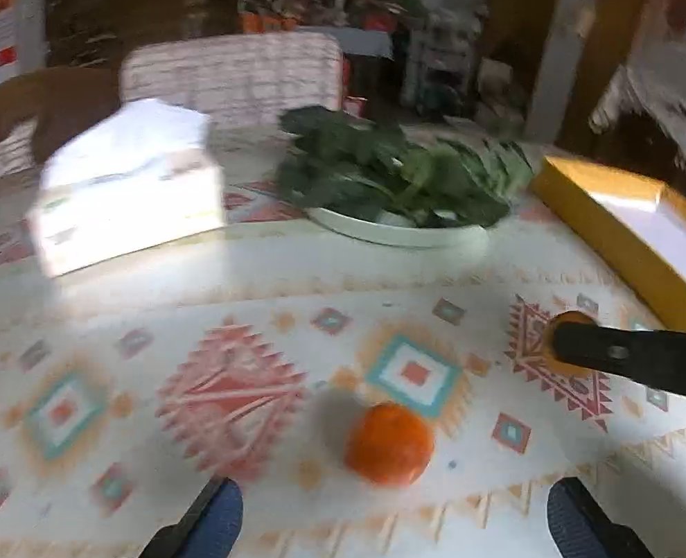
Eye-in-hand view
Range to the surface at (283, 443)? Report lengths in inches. The camera is 6.7 in from the surface at (283, 443).
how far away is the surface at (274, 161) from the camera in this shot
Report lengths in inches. About 16.8 in.
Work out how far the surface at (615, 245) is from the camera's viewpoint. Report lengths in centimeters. 30.9 cm from the camera.
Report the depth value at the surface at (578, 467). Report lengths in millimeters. It's 162 mm away.
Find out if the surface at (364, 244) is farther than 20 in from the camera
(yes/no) no
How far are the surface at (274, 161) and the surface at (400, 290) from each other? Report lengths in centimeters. Around 23.6 cm.
